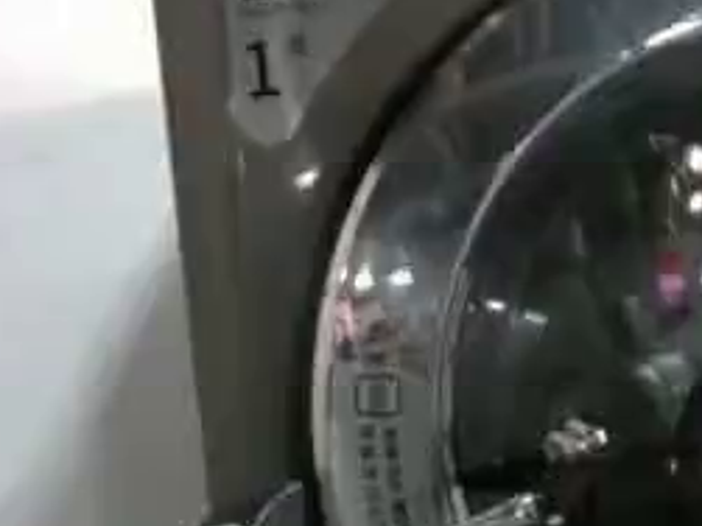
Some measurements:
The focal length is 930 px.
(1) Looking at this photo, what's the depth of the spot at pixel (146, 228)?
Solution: 128.9 centimetres
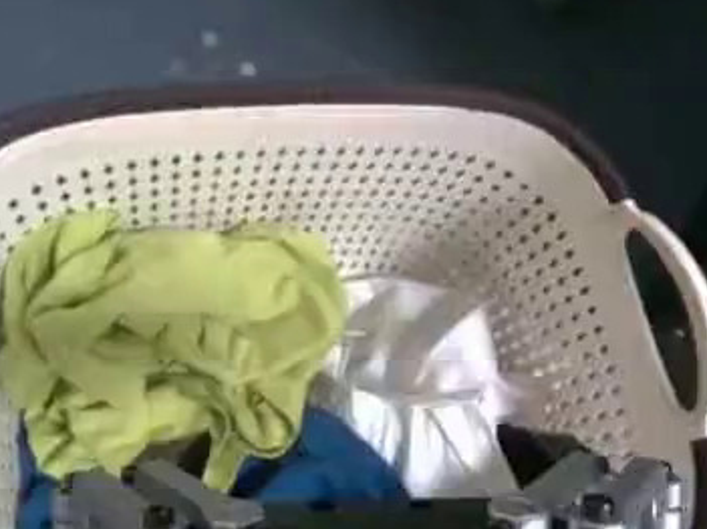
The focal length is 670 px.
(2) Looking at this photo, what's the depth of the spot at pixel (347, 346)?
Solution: 50.3 centimetres
